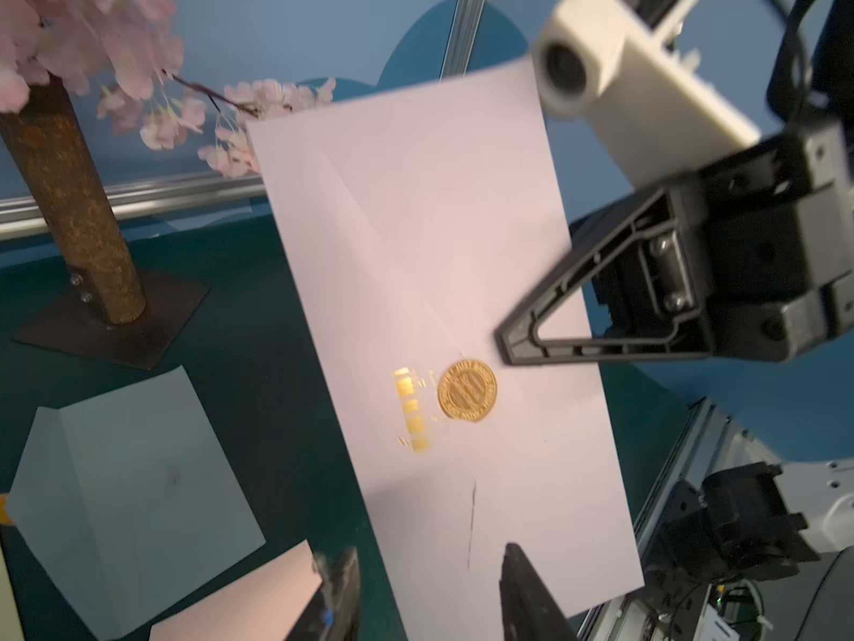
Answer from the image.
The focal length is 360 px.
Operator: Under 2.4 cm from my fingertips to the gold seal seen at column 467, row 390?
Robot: no
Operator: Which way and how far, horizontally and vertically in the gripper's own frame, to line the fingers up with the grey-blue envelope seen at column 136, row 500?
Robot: left 26.5 cm, then down 17.1 cm
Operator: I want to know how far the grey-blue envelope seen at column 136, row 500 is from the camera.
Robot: ~32.3 cm
